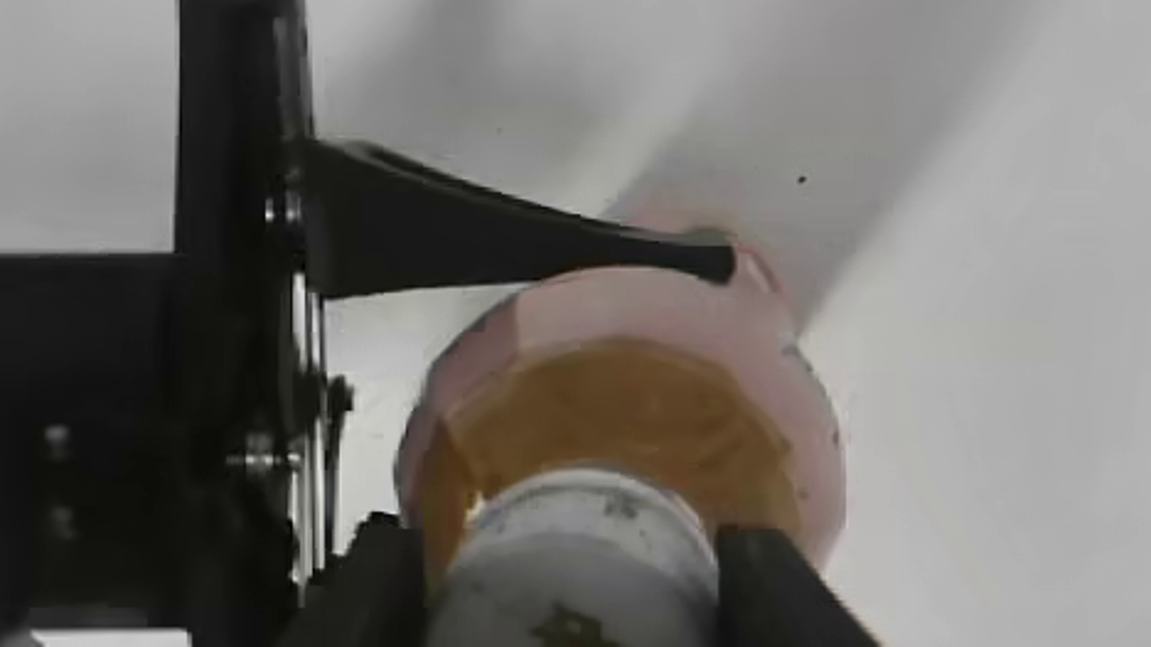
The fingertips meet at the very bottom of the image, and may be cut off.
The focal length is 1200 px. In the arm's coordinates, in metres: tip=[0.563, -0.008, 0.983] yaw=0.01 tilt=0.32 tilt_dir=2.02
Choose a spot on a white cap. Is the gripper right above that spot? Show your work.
White cap: at (566, 640)
Spot straight below the gripper: (575, 619)
Error right in the image ~ 0.002 m
Error up in the image ~ 0.005 m
Image right, in the arm's axes = (cos(yaw), sin(yaw)) = (cos(0.01), sin(0.01)) = (1.000, 0.010)
Image up, in the arm's axes = (-sin(yaw), cos(yaw)) = (-0.010, 1.000)
Move = error right * image right + error up * image up = 0.002 * (1.000, 0.010) + 0.005 * (-0.010, 1.000) = (0.002, 0.005) m
Target = tip + move = (0.563, -0.008) + (0.002, 0.005) = (0.565, -0.003) m
Length of the move = sqrt(0.002**2 + 0.005**2) = 0.005 m
Lined up (within 0.02 m)? 0.005 < 0.02, so yes
